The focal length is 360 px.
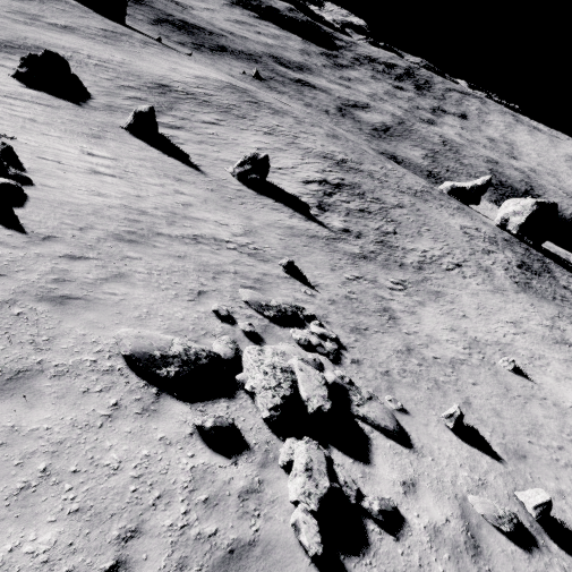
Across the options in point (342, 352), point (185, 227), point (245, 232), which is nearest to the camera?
point (342, 352)

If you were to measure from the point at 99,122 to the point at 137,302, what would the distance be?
22922 mm

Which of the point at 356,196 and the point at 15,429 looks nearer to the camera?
the point at 15,429

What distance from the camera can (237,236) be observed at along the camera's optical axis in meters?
16.7

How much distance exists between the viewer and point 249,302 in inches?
432

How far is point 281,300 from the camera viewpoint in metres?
12.4

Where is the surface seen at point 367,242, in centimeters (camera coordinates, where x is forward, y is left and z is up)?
(2560, -574, 305)

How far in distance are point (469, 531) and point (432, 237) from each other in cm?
2909

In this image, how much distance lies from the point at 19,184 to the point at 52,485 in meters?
10.4

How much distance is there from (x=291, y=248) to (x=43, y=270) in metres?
12.1

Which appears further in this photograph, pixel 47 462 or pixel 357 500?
pixel 357 500

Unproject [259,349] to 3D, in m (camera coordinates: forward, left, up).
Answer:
(8.56, 0.62, -1.49)

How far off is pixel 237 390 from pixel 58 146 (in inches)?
677

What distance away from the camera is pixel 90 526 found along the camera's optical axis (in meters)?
4.12

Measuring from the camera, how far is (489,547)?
21.3ft

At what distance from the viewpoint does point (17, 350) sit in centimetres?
584

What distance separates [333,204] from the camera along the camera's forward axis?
29.7 meters

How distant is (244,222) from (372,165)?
34.4 metres

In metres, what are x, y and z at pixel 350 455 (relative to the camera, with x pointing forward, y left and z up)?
(7.08, -1.26, -3.31)

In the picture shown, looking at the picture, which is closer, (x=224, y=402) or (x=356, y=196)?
(x=224, y=402)

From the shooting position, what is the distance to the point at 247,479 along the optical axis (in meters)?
5.53

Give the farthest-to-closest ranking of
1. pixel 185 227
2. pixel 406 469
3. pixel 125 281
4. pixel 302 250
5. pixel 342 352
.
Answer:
pixel 302 250, pixel 185 227, pixel 342 352, pixel 125 281, pixel 406 469

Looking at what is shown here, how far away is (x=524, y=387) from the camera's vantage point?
49.8 feet
